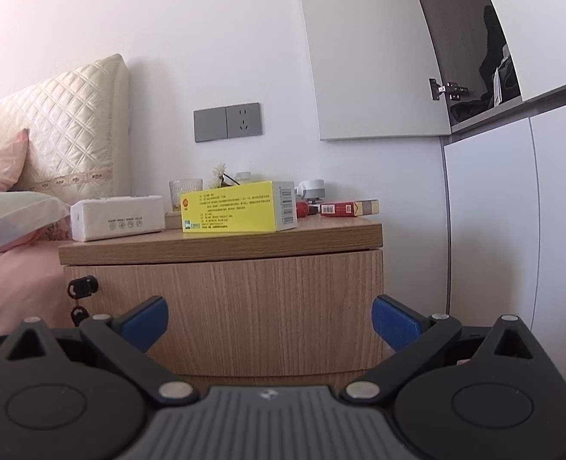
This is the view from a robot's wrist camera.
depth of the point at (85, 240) 37.5 cm.
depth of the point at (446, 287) 77.5 cm.
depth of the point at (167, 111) 75.7 cm.
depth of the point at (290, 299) 33.0 cm.
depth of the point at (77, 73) 64.6 cm.
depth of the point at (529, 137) 39.1 cm.
